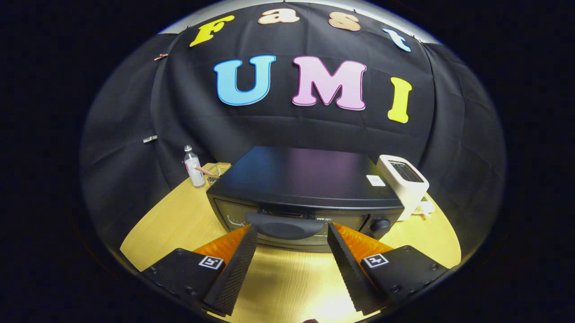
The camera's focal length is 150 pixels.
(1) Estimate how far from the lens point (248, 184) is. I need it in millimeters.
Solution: Looks like 232 millimeters.
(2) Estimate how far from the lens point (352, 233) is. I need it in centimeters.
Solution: It's roughly 11.4 centimeters from the lens.
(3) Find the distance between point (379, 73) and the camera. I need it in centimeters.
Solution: 49.3 centimeters, roughly.
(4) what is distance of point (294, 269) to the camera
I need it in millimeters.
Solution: Somewhere near 239 millimeters.
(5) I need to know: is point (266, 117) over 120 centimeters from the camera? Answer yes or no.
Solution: no
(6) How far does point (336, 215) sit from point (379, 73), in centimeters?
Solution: I get 79.9 centimeters.
